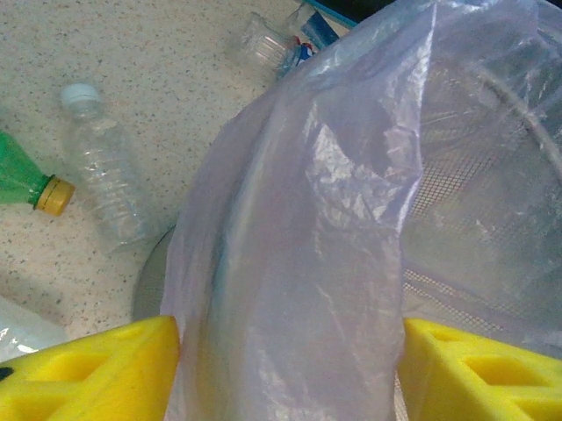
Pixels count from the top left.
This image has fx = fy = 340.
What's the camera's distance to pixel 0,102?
Close to 29.7 centimeters.
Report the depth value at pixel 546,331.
22.1 centimeters, roughly.
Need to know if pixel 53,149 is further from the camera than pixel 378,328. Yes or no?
Yes
